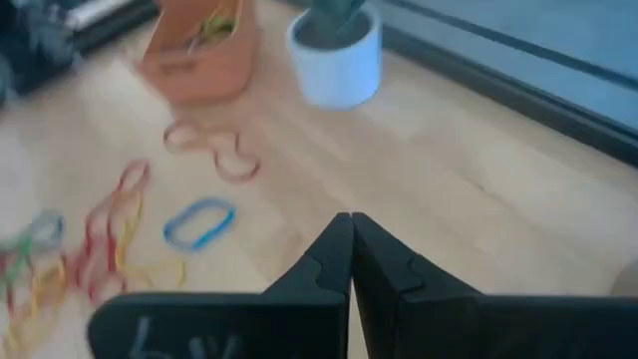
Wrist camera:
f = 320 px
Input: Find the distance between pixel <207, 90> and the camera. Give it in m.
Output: 0.393 metres.
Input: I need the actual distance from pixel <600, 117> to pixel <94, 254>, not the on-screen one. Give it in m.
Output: 0.496 metres.
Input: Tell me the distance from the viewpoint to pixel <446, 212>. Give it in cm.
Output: 27.8 centimetres.
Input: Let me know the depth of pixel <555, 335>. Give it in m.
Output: 0.035 metres.
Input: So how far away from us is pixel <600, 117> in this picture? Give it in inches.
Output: 11.5 inches.
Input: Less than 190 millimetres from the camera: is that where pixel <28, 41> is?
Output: No.
